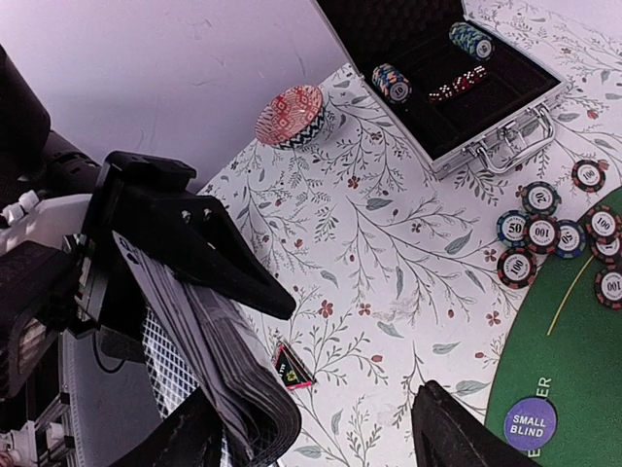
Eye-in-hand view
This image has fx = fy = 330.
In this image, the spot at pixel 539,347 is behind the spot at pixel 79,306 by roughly 0.096 meters.
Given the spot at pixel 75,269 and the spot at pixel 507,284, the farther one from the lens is the spot at pixel 507,284.
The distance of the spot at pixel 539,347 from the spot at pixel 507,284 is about 0.067 meters.
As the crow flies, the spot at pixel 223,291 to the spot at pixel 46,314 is 0.071 meters.
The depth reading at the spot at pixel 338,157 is 0.451 meters.
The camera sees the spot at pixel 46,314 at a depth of 0.084 meters.
